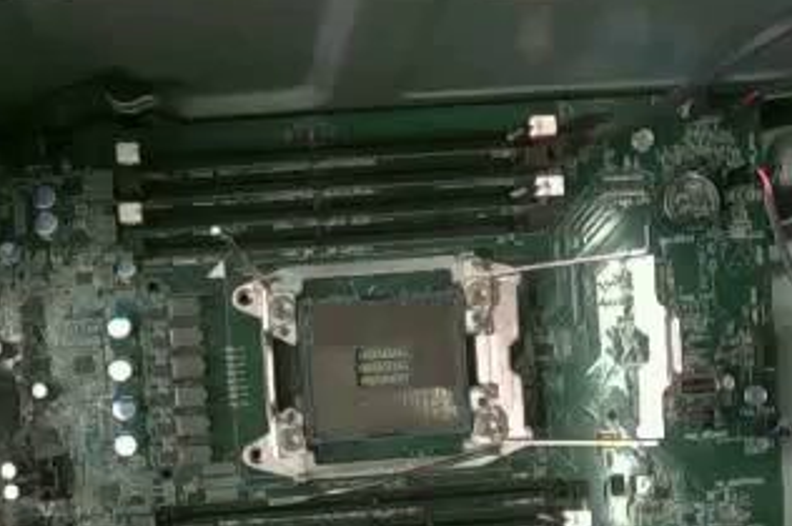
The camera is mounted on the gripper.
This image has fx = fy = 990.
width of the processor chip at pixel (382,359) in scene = 5.8cm.
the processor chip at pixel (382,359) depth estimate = 35.1cm.
